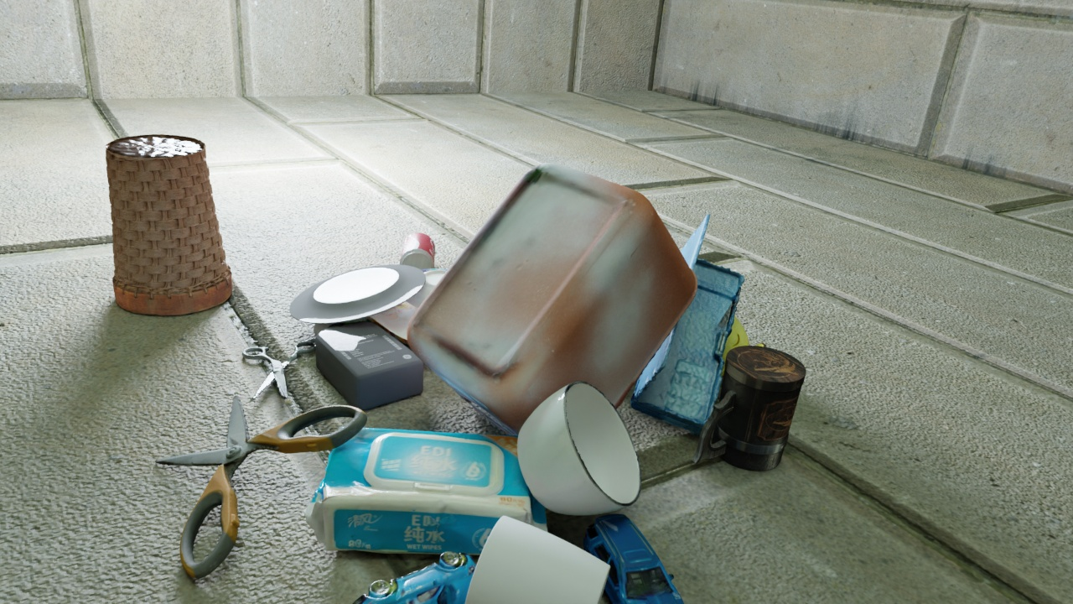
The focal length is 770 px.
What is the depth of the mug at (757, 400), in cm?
80.2
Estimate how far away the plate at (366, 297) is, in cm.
100.0
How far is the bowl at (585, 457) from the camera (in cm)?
66.9
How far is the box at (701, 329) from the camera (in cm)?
87.7
